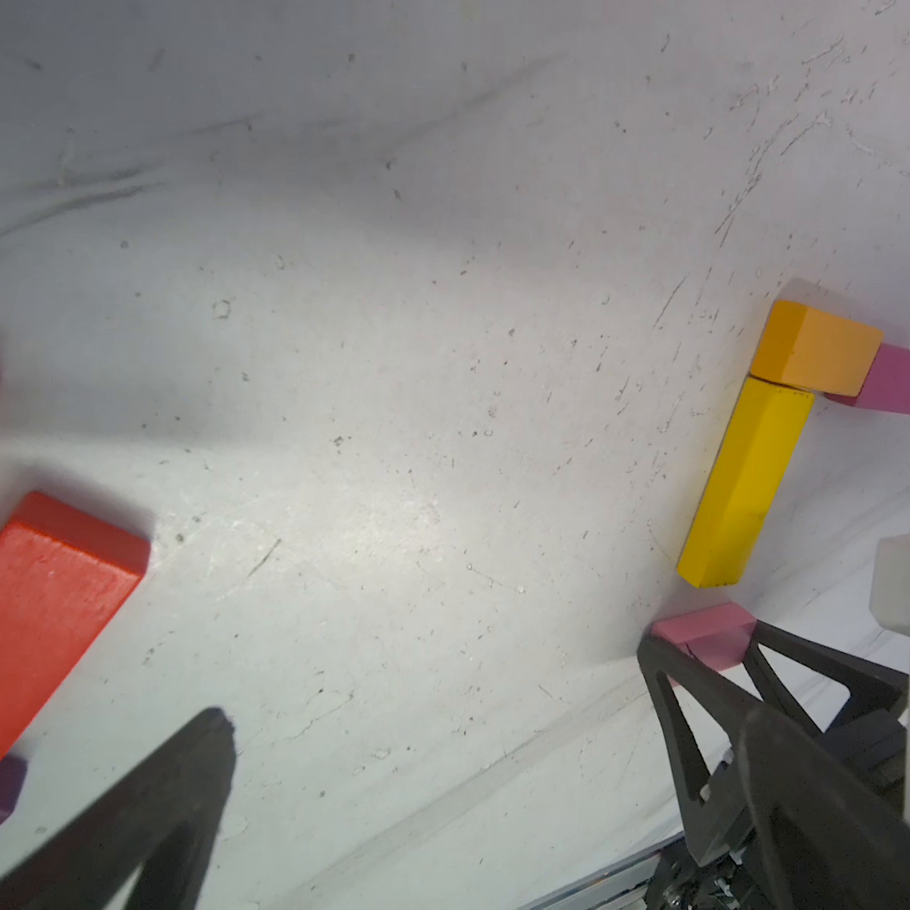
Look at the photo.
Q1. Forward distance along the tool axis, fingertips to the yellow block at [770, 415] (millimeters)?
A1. Around 131 millimeters forward.

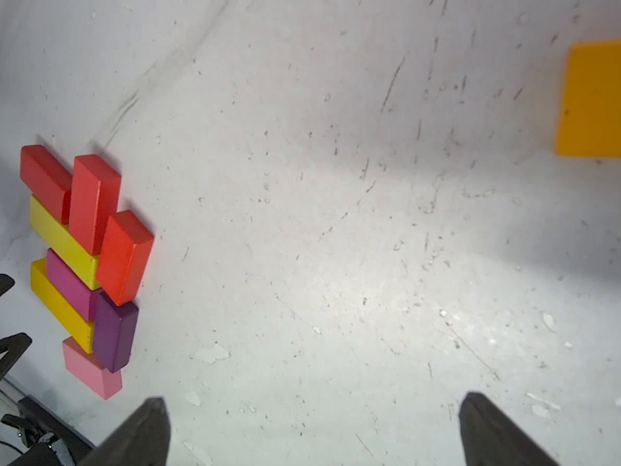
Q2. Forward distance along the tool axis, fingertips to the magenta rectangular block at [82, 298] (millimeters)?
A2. Around 152 millimeters forward.

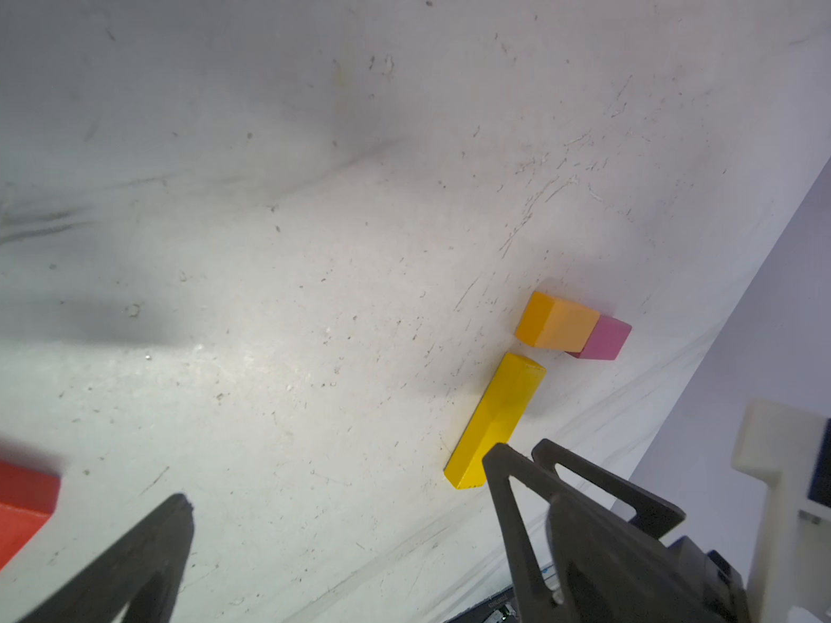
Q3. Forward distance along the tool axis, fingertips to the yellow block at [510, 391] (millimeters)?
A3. Around 113 millimeters forward.

